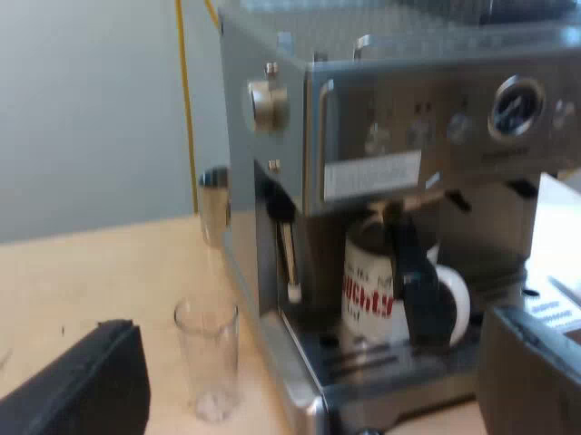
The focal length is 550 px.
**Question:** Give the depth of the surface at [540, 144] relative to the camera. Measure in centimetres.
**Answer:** Close to 39.8 cm.

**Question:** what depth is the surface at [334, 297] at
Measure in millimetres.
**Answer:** I'd estimate 545 mm.

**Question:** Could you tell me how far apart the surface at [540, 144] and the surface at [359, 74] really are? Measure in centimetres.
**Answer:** I'd say 16.0 cm.

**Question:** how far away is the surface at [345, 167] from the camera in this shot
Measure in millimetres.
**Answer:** It's 350 mm away.

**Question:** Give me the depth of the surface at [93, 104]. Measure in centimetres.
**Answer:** Maybe 114.2 cm.

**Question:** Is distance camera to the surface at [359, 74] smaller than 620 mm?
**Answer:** Yes

